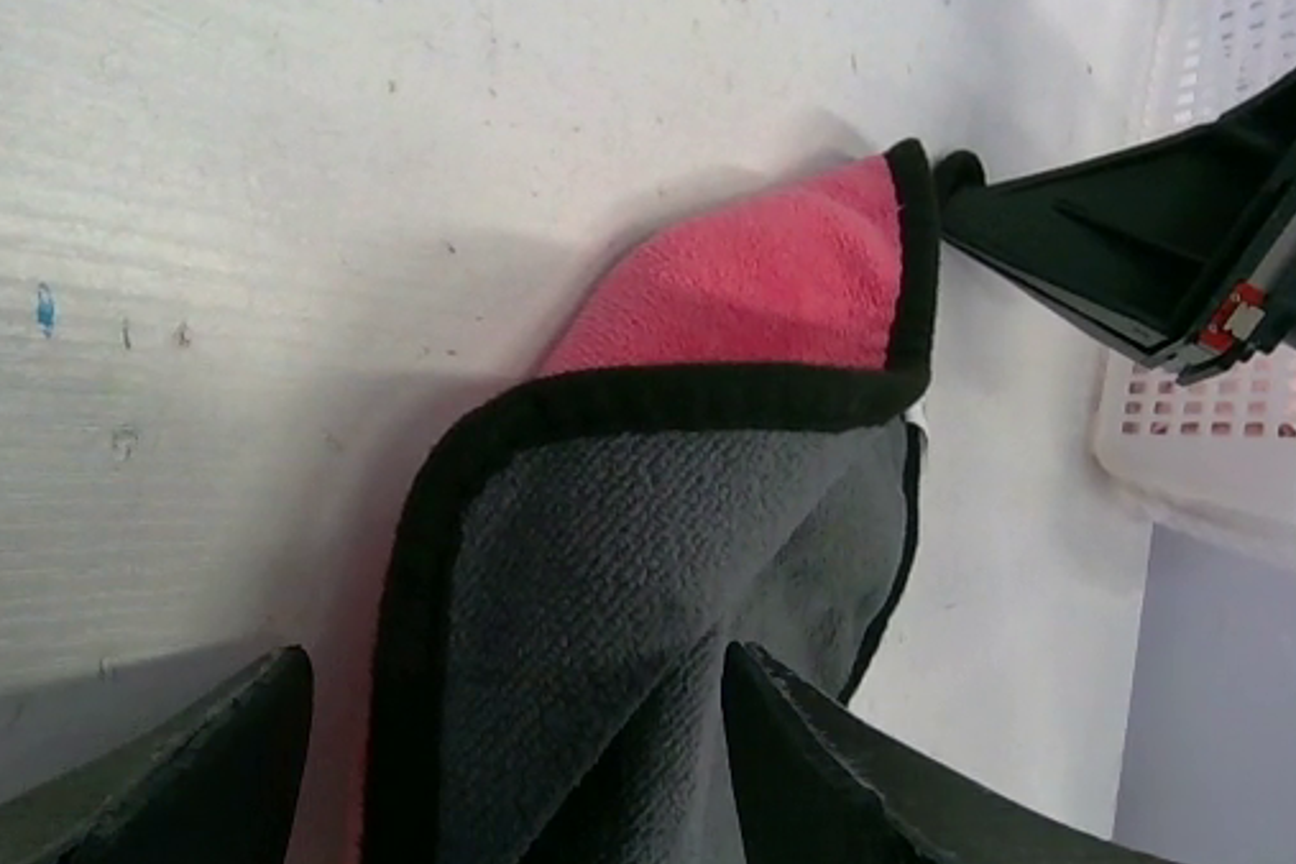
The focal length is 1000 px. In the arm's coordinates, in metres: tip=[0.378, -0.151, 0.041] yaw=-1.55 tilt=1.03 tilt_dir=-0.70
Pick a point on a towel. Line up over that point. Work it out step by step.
Towel: at (696, 484)
Spot straight below the gripper: (484, 646)
Offset right in the picture ~ 0.037 m
Offset up in the picture ~ 0.022 m
Picture right, in the arm's axes = (cos(yaw), sin(yaw)) = (cos(-1.55), sin(-1.55)) = (0.021, -1.000)
Picture up, in the arm's axes = (-sin(yaw), cos(yaw)) = (1.000, 0.021)
Move = offset right * picture right + offset up * picture up = 0.037 * (0.021, -1.000) + 0.022 * (1.000, 0.021) = (0.023, -0.037) m
New position = tip + move = (0.378, -0.151) + (0.023, -0.037) = (0.401, -0.188) m
Length of the move = sqrt(0.023**2 + (-0.037)**2) = 0.044 m
Already lined up (within 0.02 m)? 0.044 >= 0.02, so no
